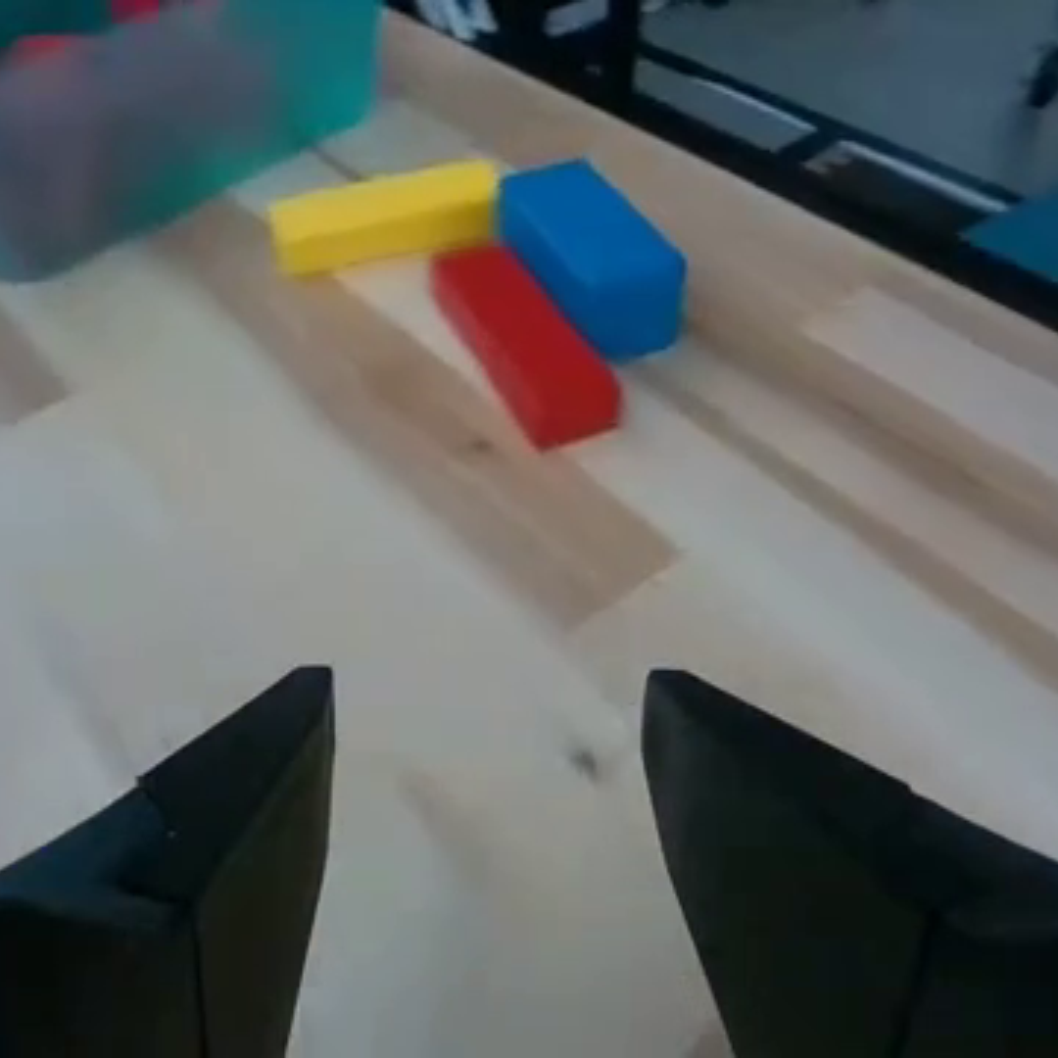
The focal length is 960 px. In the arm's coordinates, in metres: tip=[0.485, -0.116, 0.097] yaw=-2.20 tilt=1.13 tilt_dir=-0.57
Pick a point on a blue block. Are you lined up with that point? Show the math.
Blue block: pixel (592, 251)
Going straight down, the gripper lands at: (525, 976)
Error right in the image ≈ 0.036 m
Error up in the image ≈ 0.177 m
Image right, in the arm's axes = (cos(yaw), sin(yaw)) = (cos(-2.20), sin(-2.20)) = (-0.589, -0.808)
Image up, in the arm's axes = (-sin(yaw), cos(yaw)) = (0.808, -0.589)
Move = error right * image right + error up * image up = 0.036 * (-0.589, -0.808) + 0.177 * (0.808, -0.589) = (0.122, -0.133) m
Goal = tip + move = (0.485, -0.116) + (0.122, -0.133) = (0.607, -0.249) m
Distance to move = sqrt(0.122^2 + (-0.133)^2) = 0.180 m
Lined up (within 0.02 m)? 0.180 >= 0.02, so no
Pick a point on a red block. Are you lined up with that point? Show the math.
Red block: pixel (527, 342)
Going straight down, the gripper lands at: (525, 976)
Error right in the image ≈ 0.015 m
Error up in the image ≈ 0.157 m
Image right, in the arm's axes = (cos(yaw), sin(yaw)) = (cos(-2.20), sin(-2.20)) = (-0.589, -0.808)
Image up, in the arm's axes = (-sin(yaw), cos(yaw)) = (0.808, -0.589)
Move = error right * image right + error up * image up = 0.015 * (-0.589, -0.808) + 0.157 * (0.808, -0.589) = (0.118, -0.105) m
Goal = tip + move = (0.485, -0.116) + (0.118, -0.105) = (0.603, -0.221) m
Distance to move = sqrt(0.118^2 + (-0.105)^2) = 0.158 m
Lined up (within 0.02 m)? 0.158 >= 0.02, so no
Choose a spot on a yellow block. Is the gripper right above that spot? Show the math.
Yellow block: pixel (383, 210)
Going straight down, the gripper lands at: (525, 976)
Error right in the image ≈ -0.024 m
Error up in the image ≈ 0.228 m
Image right, in the arm's axes = (cos(yaw), sin(yaw)) = (cos(-2.20), sin(-2.20)) = (-0.589, -0.808)
Image up, in the arm's axes = (-sin(yaw), cos(yaw)) = (0.808, -0.589)
Move = error right * image right + error up * image up = -0.024 * (-0.589, -0.808) + 0.228 * (0.808, -0.589) = (0.198, -0.115) m
Goal = tip + move = (0.485, -0.116) + (0.198, -0.115) = (0.683, -0.231) m
Distance to move = sqrt(0.198^2 + (-0.115)^2) = 0.229 m
Lined up (within 0.02 m)? 0.229 >= 0.02, so no
